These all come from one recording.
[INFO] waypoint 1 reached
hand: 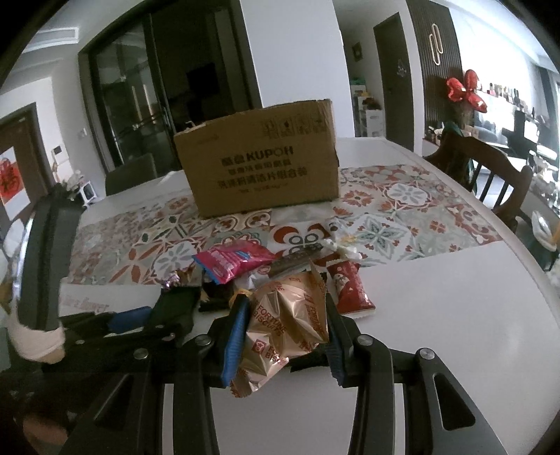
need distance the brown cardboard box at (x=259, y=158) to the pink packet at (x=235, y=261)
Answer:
Roughly 154 mm
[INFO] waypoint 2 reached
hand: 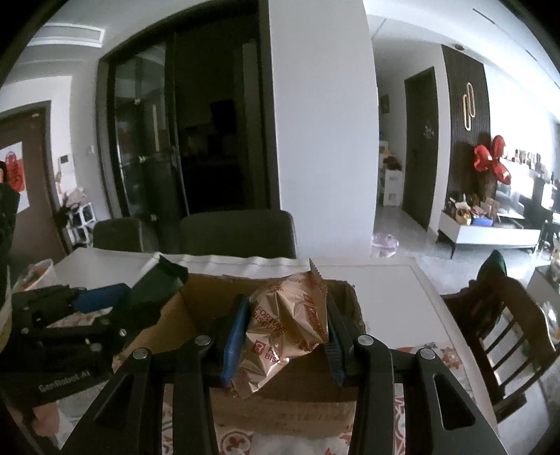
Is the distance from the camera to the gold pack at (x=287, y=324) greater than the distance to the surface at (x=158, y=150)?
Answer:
Nope
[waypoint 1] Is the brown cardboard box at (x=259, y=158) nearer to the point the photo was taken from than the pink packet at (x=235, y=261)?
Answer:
Nope
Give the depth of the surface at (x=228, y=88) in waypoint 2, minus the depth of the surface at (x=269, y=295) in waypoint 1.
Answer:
1071 mm
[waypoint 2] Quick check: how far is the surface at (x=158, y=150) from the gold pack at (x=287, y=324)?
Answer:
Roughly 1729 mm
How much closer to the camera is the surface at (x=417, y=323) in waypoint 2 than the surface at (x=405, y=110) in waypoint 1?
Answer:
1815 mm
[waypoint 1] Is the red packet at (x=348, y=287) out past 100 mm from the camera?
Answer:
Yep
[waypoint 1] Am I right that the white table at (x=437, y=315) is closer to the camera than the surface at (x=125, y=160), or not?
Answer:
Yep
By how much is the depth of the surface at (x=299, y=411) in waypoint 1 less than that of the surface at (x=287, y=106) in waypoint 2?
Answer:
930 mm
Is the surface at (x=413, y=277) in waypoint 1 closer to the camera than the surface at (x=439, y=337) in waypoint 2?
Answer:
Yep
